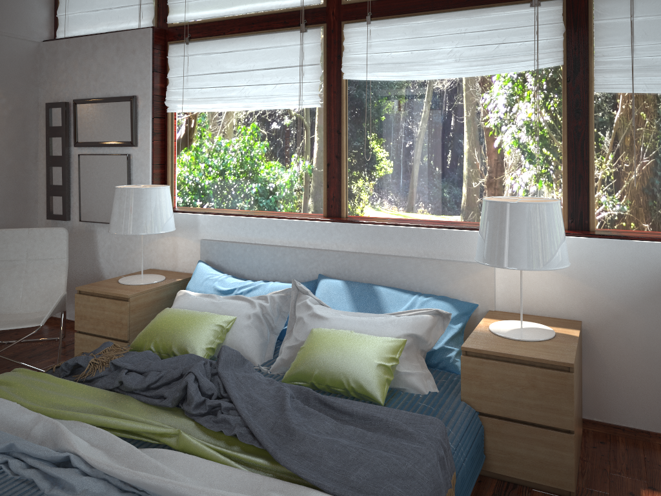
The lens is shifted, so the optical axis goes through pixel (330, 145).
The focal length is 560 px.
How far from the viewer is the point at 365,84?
3355 millimetres

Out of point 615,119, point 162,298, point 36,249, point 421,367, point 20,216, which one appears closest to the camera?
point 421,367

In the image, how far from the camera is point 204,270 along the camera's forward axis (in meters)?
3.43

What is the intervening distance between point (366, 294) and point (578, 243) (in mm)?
1081

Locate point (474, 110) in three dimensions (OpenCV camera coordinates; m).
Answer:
(0.78, -0.19, 3.07)

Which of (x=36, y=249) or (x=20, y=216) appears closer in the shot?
(x=36, y=249)

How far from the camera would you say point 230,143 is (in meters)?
3.79

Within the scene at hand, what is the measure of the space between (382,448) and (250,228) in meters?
2.02

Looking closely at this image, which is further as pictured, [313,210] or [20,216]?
[20,216]

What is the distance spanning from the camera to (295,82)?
11.6ft

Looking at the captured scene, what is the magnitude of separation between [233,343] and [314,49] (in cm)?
177

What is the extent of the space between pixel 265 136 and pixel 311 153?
0.36 meters

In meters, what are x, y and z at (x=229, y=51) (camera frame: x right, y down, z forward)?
(-0.68, -0.63, 3.76)

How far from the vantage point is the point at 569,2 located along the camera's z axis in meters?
2.85

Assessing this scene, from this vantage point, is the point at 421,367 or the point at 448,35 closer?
the point at 421,367

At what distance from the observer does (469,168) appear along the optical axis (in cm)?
307

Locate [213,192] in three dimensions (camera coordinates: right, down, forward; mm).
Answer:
(-801, 321, 3851)

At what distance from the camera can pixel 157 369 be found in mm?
2274

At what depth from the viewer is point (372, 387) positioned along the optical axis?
224 cm

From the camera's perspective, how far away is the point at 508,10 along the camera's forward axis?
2.96m

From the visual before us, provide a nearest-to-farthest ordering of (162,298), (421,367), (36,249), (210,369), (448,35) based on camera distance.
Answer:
(210,369) < (421,367) < (448,35) < (162,298) < (36,249)

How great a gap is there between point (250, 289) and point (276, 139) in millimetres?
967

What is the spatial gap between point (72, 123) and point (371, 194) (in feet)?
8.01
